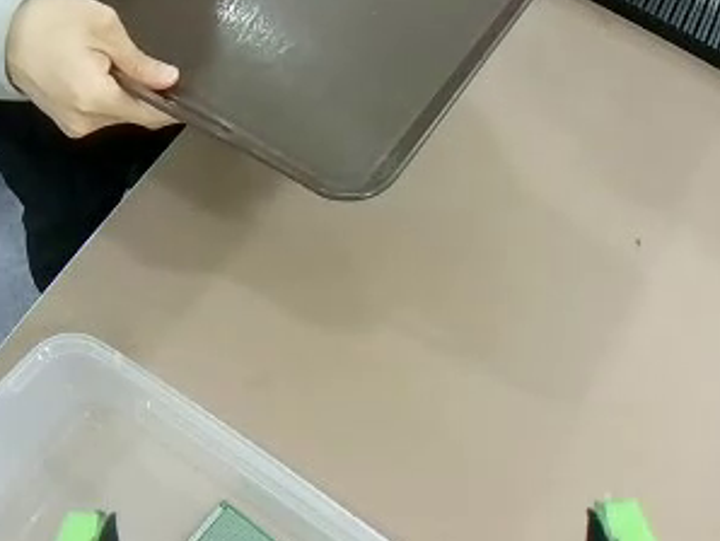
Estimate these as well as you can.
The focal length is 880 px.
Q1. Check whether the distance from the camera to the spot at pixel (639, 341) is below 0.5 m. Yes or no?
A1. No.

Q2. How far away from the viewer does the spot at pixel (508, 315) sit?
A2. 0.730 m.

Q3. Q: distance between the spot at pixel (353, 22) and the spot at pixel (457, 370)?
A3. 0.289 m.

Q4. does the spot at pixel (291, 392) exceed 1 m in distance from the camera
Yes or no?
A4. No.

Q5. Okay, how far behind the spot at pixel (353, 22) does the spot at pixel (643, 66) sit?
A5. 0.291 m.

